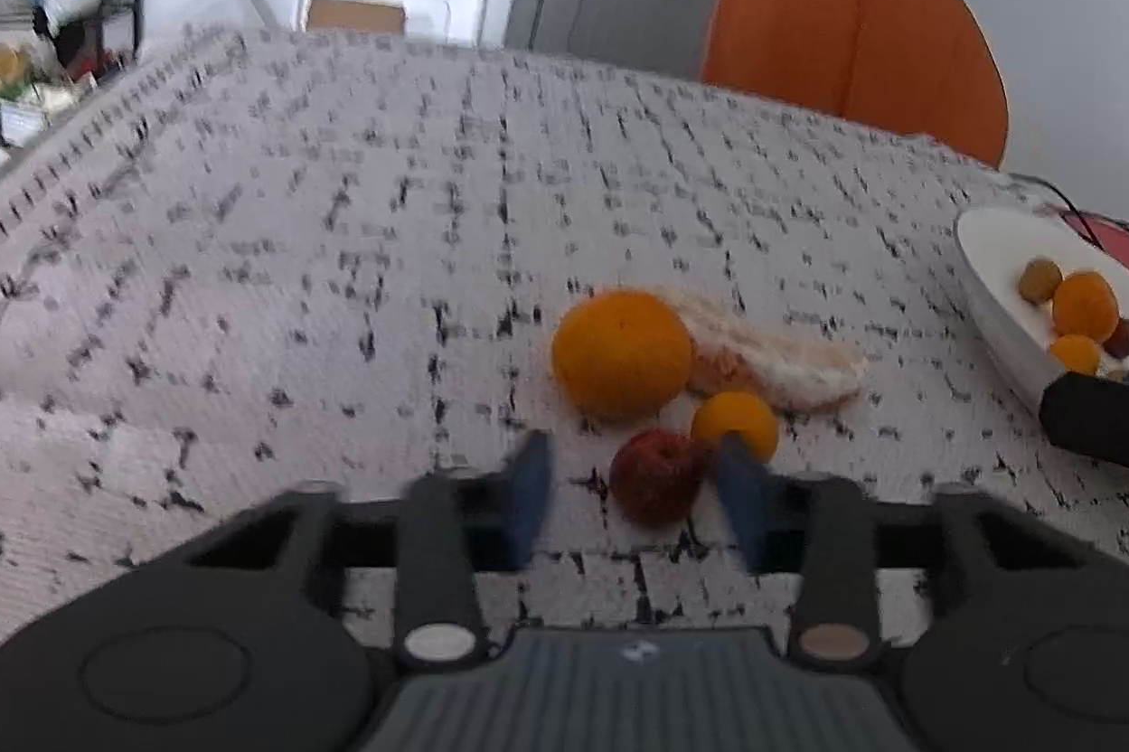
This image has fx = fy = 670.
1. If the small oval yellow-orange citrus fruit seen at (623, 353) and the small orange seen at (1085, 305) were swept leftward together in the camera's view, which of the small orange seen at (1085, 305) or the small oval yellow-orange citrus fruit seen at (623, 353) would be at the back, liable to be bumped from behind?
the small orange
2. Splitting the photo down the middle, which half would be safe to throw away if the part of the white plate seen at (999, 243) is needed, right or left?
left
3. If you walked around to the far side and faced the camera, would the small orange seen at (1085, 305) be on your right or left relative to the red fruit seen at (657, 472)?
left
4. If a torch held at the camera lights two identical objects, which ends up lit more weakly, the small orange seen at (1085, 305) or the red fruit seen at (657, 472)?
the small orange
